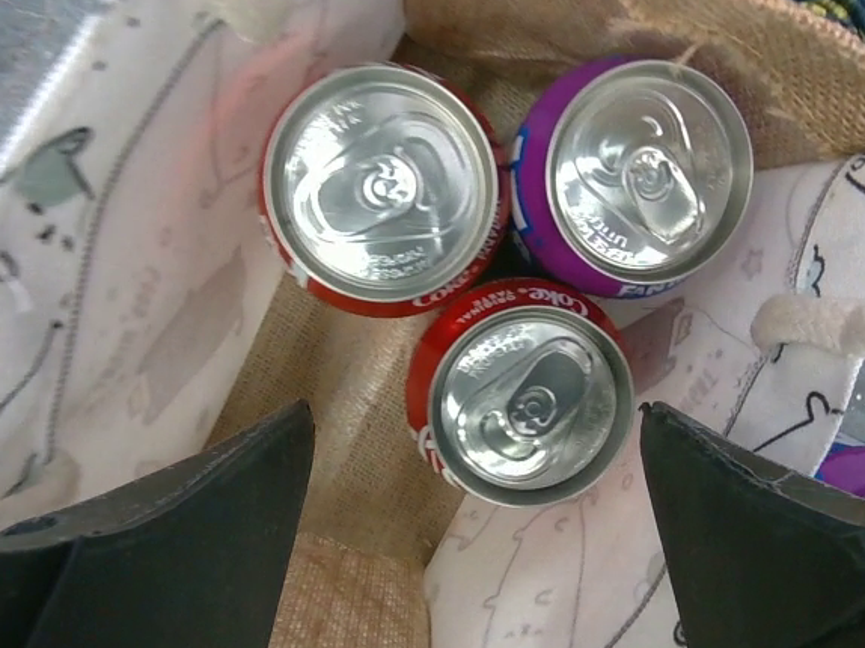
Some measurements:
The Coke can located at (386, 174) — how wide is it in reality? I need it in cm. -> 5.9 cm
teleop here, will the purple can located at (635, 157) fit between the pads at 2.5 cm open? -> no
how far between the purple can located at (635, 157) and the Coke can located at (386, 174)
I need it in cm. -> 6.1 cm
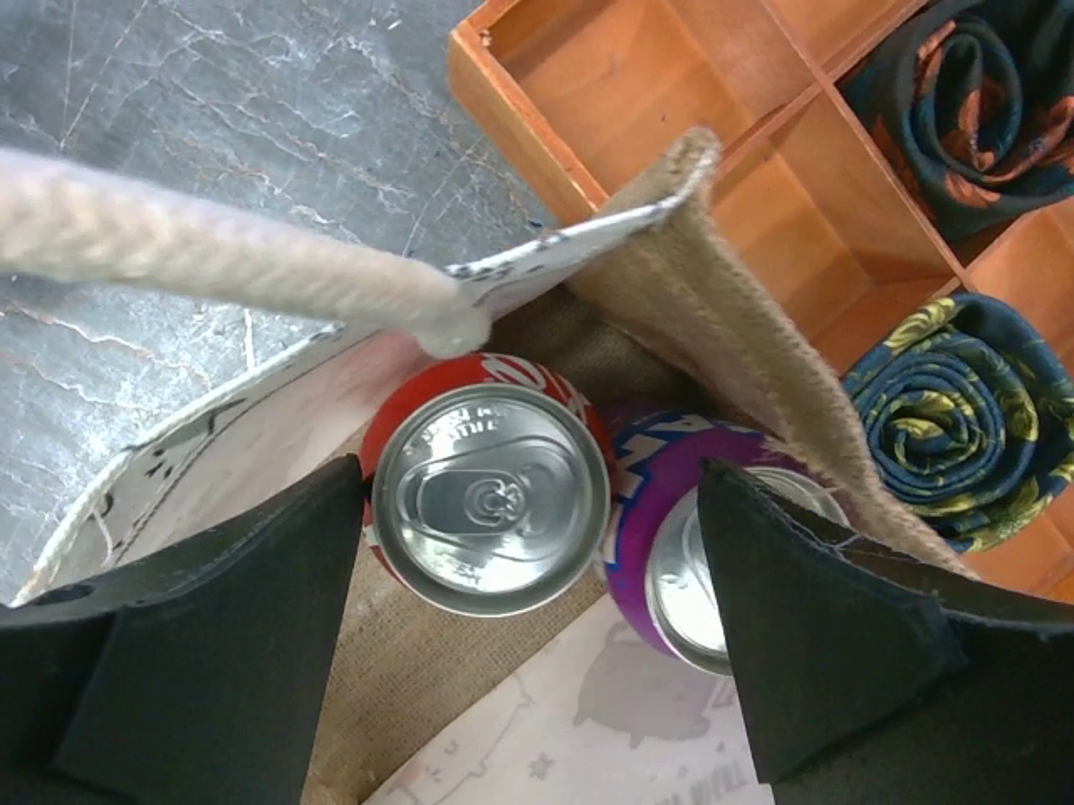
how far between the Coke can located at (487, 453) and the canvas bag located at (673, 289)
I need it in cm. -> 5.2 cm
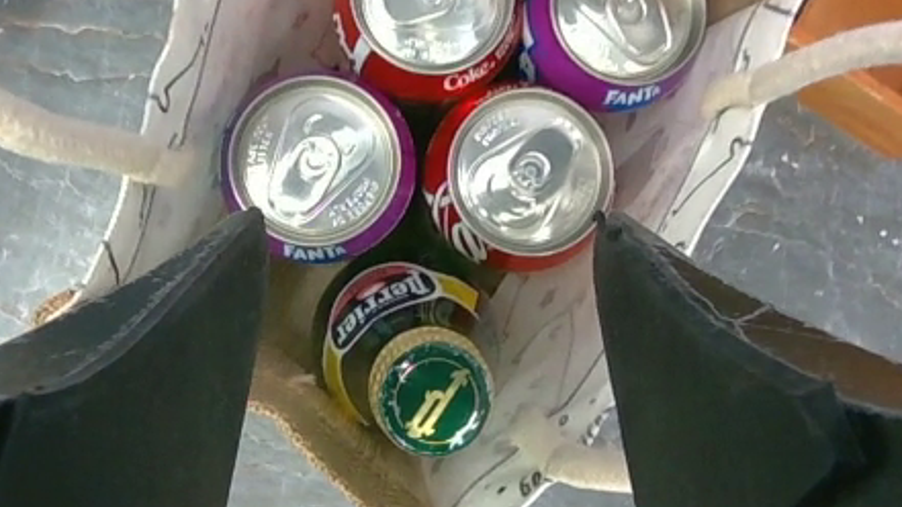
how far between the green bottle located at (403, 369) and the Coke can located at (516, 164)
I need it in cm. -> 9.8 cm
